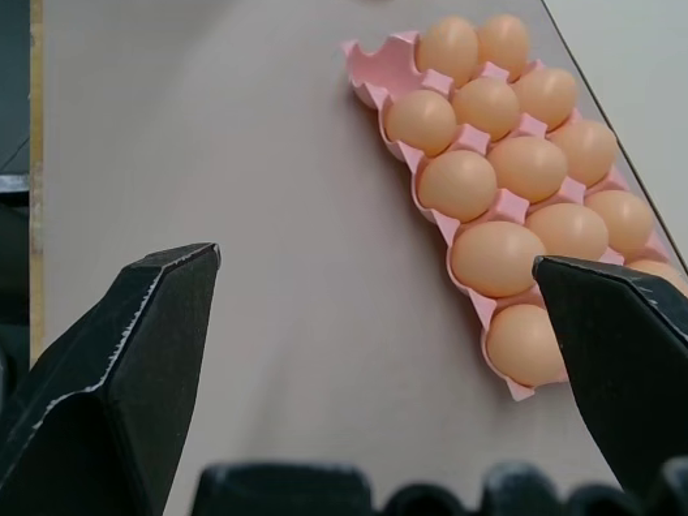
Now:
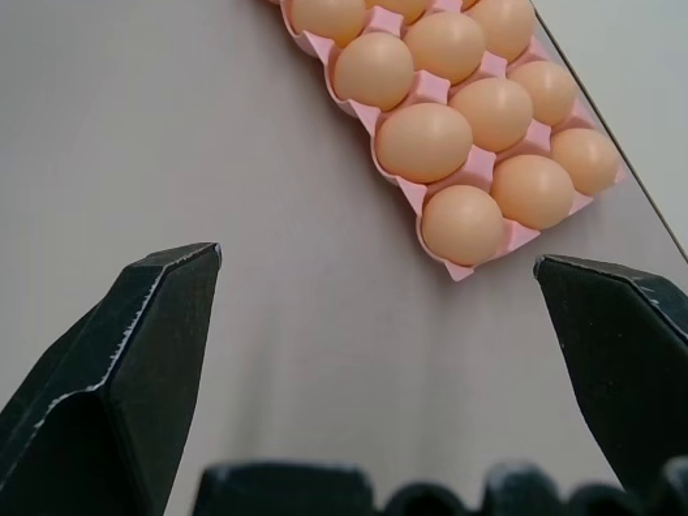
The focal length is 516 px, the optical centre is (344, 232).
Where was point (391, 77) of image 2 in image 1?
[474, 193]
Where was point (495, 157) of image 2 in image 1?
hidden
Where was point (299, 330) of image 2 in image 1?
[356, 424]
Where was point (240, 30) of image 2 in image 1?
[337, 130]
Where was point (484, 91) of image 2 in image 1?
[561, 215]
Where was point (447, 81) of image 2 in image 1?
[526, 201]
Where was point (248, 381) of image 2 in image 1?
hidden
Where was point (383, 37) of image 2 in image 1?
[471, 155]
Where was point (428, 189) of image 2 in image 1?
[497, 304]
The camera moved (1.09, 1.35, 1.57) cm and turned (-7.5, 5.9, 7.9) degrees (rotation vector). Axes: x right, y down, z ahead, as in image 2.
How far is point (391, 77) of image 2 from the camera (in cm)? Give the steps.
Match in image 1: (474, 193)
Lens distortion: small
Corrected for the turn = (474, 193) rotated by (7.5, -5.9, -7.9) degrees = (410, 112)
Parallax in y = 112 - 77 = 35 px
Pixels from centre = 112 - 232 = -120 px
Depth = (focal length * move down - pixels from centre * move ahead) / parallax = (516 * 1.35 - (-120) * 1.57) / 35 = (696.6 - (-188.4)) / 35 = 885 / 35 = 25.3 cm
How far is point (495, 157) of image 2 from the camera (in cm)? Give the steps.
Match in image 1: hidden, so can't triangulate
Depth by eye ≈ 27.3 cm
